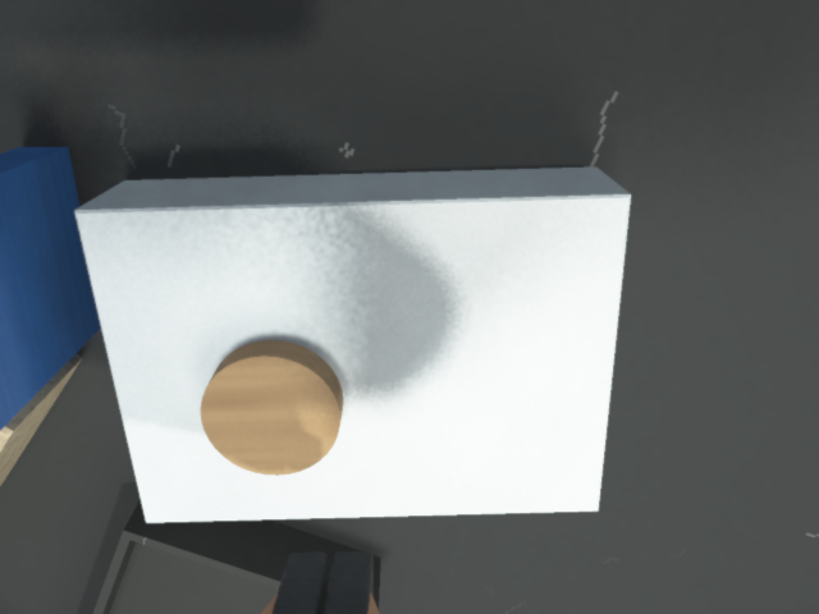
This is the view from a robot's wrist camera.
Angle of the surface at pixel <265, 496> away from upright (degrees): 90
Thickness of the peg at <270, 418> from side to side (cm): 2.7
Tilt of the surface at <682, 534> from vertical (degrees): 90
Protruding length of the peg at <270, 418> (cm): 0.7
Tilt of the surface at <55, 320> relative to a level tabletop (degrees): 90
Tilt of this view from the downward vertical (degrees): 23
